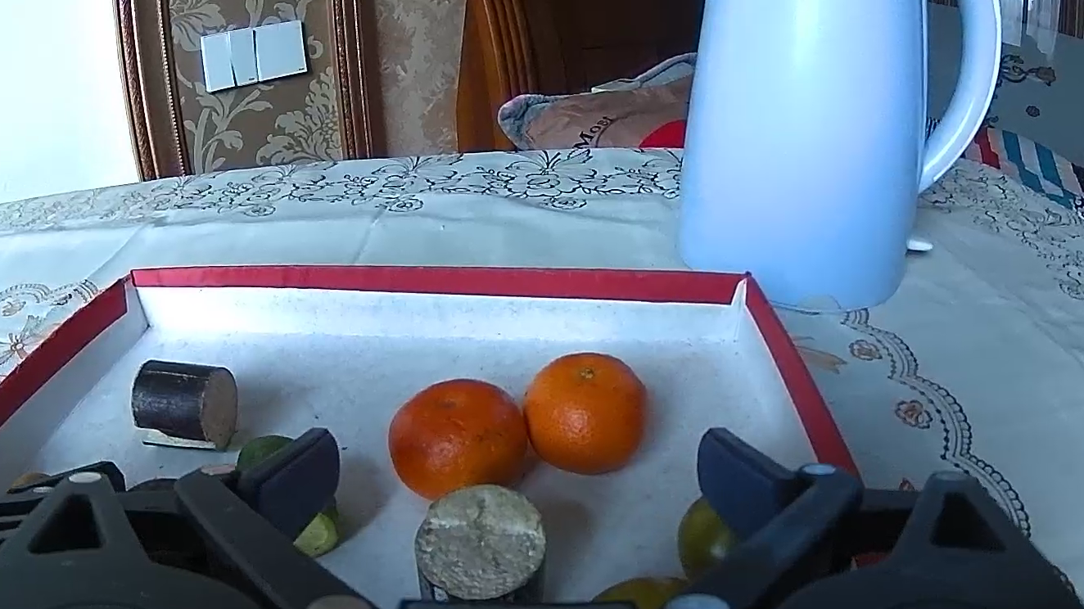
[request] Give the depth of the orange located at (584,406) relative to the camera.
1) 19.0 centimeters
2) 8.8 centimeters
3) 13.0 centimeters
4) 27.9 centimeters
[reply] 1
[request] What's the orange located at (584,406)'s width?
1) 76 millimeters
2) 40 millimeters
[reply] 2
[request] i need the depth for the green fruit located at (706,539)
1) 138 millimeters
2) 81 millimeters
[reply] 1
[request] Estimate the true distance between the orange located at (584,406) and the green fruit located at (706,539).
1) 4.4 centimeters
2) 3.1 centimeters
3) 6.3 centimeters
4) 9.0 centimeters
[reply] 3
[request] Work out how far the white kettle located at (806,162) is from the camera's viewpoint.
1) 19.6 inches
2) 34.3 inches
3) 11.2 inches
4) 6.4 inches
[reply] 3
